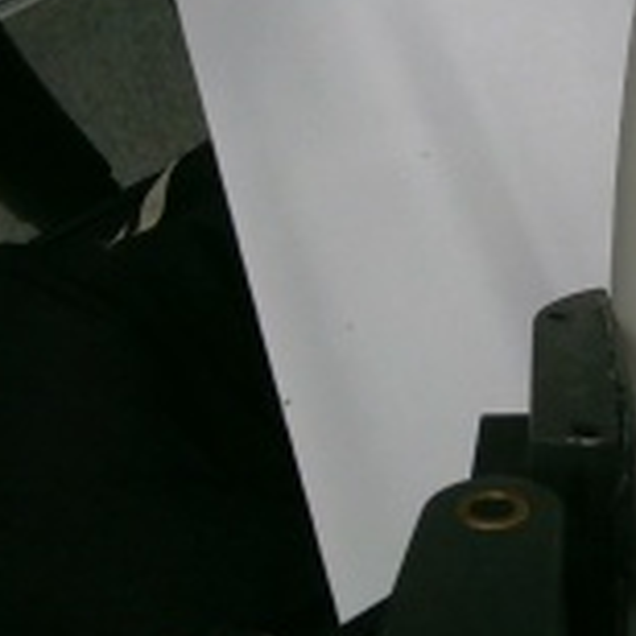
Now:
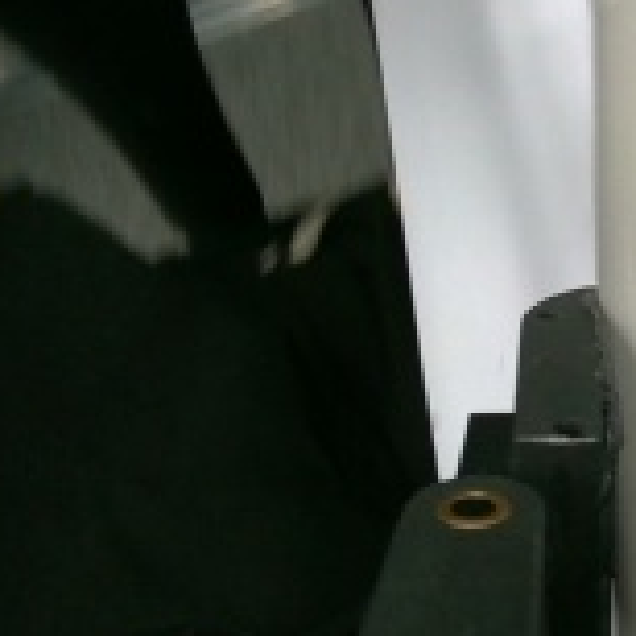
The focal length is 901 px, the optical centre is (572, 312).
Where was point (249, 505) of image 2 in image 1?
[114, 511]
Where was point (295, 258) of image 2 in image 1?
[142, 225]
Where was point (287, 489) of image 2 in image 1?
[155, 486]
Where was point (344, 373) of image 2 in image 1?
[208, 348]
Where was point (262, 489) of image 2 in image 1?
[126, 491]
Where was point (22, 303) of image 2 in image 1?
out of view
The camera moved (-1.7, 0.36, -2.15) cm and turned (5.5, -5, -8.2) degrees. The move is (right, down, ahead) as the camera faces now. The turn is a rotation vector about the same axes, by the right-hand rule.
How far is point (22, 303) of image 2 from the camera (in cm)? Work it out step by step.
Match in image 1: out of view, so can't triangulate
Depth ~ 32.3 cm
